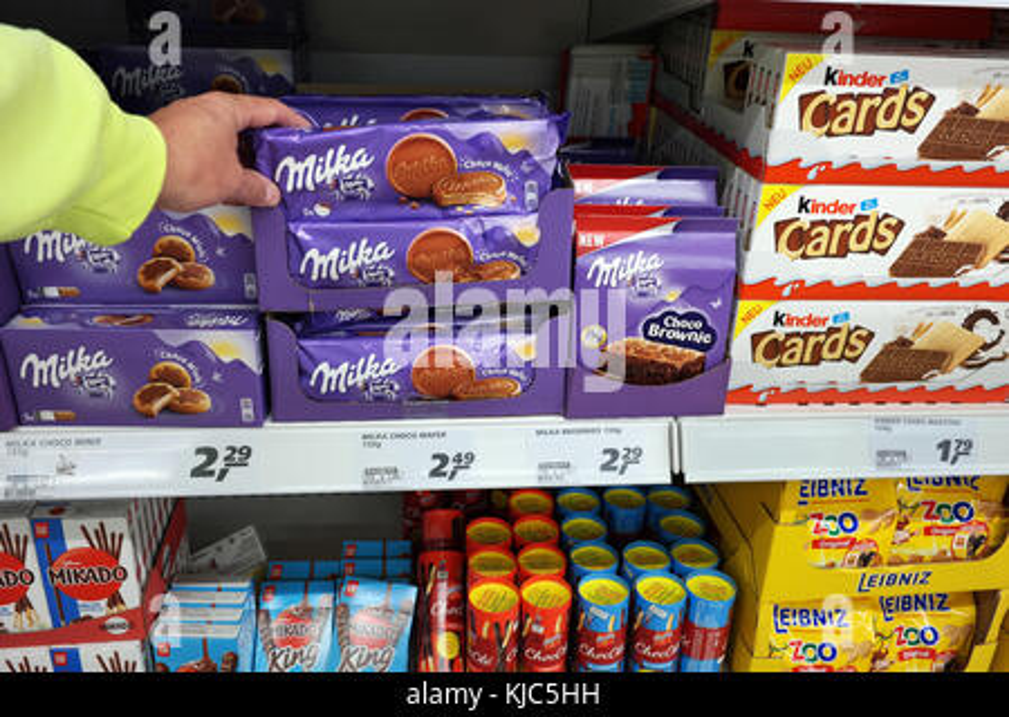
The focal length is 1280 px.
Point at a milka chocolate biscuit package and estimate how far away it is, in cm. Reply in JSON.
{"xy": [413, 169], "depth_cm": 91.4}
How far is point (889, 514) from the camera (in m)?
1.139
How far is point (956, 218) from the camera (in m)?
0.982
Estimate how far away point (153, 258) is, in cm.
96.2
